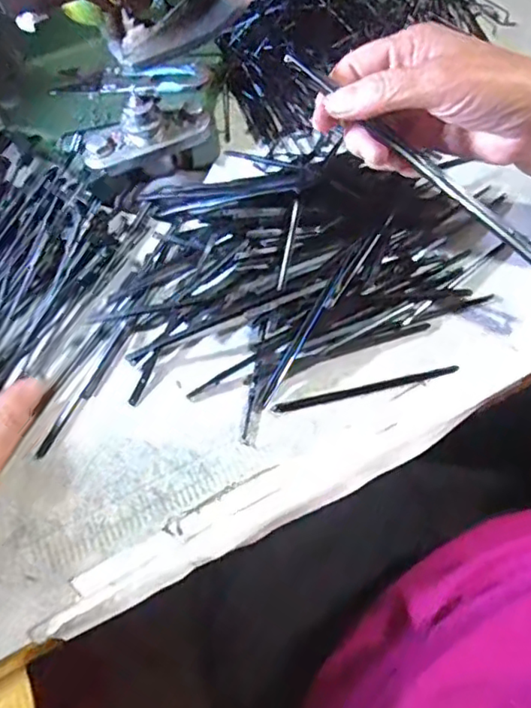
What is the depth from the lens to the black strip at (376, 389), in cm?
31.4
